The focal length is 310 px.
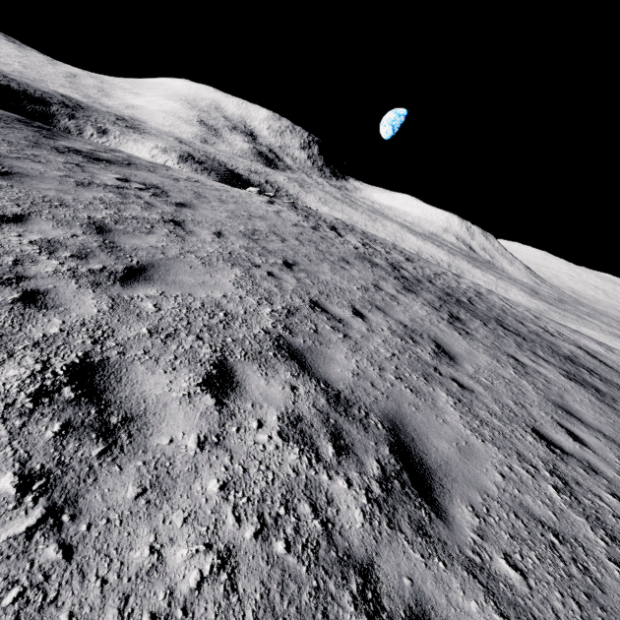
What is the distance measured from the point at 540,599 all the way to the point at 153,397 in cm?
315

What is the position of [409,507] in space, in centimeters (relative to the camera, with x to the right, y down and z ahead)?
(78, 154, 246)

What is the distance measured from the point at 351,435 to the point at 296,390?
707 millimetres

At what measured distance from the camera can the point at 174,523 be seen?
1745mm

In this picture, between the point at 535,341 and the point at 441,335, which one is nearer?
the point at 441,335

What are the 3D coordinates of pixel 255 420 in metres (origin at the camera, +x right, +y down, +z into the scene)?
(-0.46, 0.94, 2.67)

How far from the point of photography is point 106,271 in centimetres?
412

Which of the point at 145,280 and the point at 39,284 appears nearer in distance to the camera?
the point at 39,284

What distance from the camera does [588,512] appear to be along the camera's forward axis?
338cm

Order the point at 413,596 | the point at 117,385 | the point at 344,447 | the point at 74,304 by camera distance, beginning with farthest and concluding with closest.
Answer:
the point at 74,304 > the point at 344,447 > the point at 117,385 > the point at 413,596

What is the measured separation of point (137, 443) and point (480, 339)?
891 centimetres

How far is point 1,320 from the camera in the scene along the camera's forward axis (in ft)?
8.68

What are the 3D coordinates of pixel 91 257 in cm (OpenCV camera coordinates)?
(-300, -72, 430)

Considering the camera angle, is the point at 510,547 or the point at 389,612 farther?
the point at 510,547

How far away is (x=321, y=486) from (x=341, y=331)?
3185 millimetres

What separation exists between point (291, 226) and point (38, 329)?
1192cm

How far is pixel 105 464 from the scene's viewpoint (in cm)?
190

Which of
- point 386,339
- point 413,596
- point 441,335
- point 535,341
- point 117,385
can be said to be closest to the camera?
point 413,596

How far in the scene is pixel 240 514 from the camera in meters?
1.92

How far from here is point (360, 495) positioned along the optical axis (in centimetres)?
238

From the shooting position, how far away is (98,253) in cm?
449

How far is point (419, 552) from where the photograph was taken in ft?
7.03

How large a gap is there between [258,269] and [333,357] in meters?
3.15
